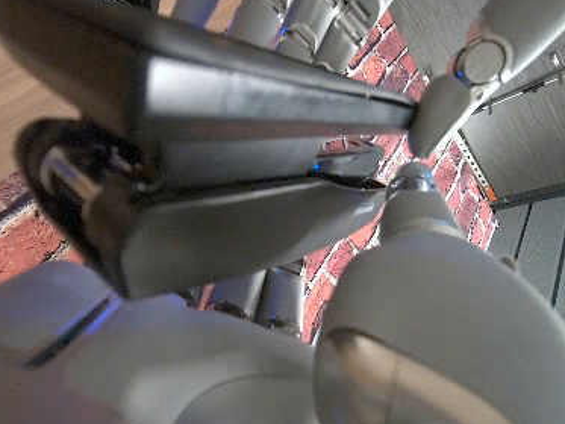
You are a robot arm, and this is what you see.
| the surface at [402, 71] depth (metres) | 0.96 |
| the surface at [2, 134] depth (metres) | 0.32 |
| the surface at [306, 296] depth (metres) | 0.64 |
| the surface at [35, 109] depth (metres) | 0.34 |
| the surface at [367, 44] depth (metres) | 0.89 |
